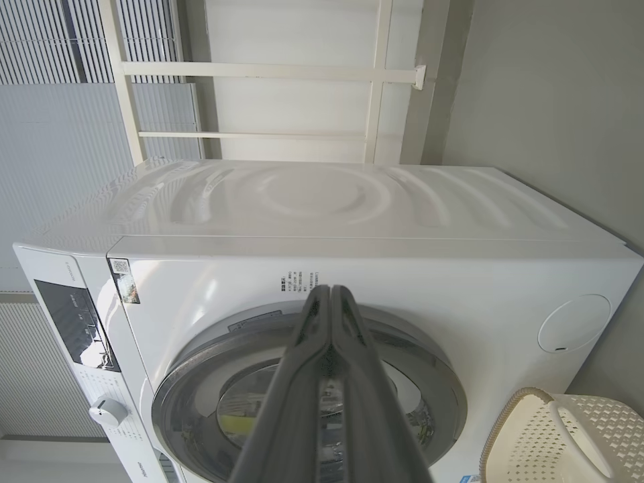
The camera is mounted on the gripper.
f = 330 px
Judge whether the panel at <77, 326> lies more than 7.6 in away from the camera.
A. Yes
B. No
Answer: A. Yes
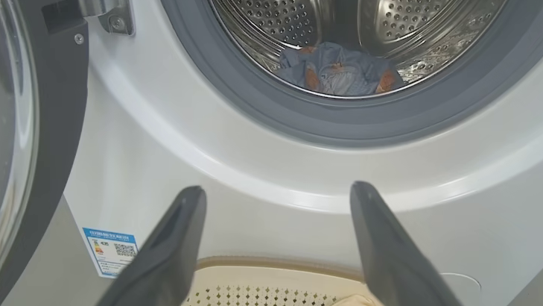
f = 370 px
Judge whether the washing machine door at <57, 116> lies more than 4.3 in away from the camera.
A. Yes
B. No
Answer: A. Yes
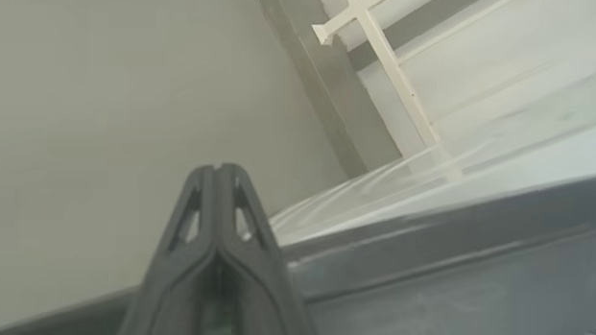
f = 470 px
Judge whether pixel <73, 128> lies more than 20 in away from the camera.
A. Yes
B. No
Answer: A. Yes
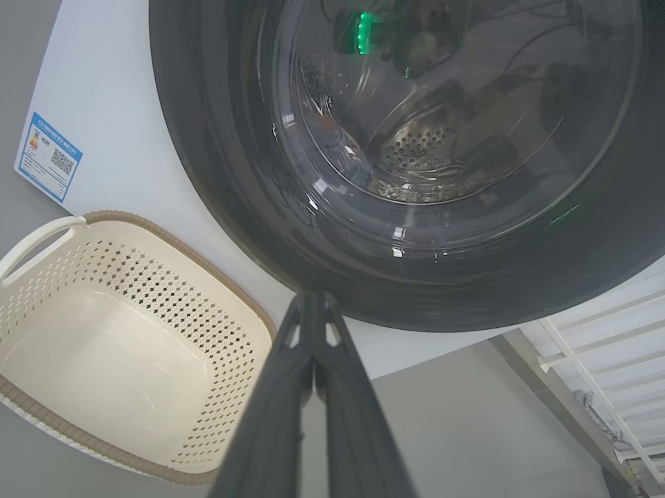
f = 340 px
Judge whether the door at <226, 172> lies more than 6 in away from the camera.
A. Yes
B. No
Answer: A. Yes
